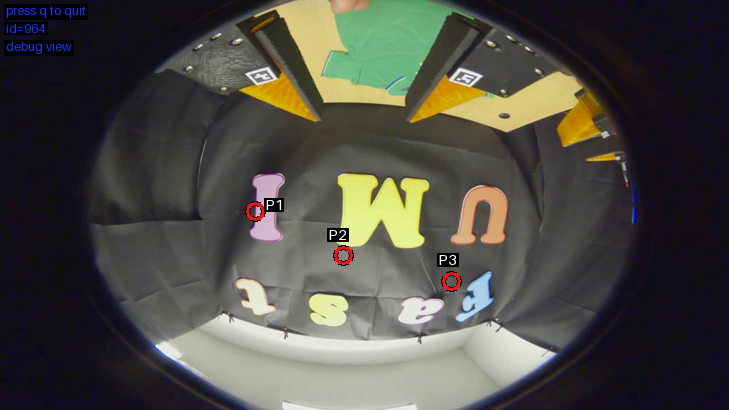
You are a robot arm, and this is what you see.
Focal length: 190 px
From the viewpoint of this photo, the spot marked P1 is 671 mm away.
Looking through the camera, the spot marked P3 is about 705 mm away.
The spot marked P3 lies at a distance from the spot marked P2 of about 526 mm.
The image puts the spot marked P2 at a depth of 721 mm.
